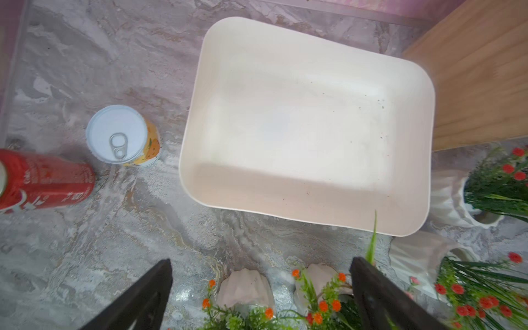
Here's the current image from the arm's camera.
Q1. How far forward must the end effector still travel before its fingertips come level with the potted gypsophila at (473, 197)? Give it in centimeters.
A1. The potted gypsophila at (473, 197): 16.7 cm.

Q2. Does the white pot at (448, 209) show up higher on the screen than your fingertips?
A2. Yes.

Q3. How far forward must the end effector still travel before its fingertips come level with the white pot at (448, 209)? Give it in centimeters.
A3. The white pot at (448, 209): 16.9 cm.

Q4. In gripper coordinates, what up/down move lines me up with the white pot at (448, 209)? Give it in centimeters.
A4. You'd move 10.8 cm down.

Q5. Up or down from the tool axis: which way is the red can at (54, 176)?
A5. The gripper should go down.

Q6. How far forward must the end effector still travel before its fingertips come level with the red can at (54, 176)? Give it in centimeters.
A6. The red can at (54, 176): 12.8 cm.

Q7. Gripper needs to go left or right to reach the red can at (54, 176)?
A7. The red can at (54, 176)? left.

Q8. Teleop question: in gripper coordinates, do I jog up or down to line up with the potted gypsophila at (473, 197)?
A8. Move down.

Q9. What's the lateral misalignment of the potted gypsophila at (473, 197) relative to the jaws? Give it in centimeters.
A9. Best guess: 32.5 cm to the right.

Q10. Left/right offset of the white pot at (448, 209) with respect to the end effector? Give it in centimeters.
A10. Roughly 29.8 cm to the right.

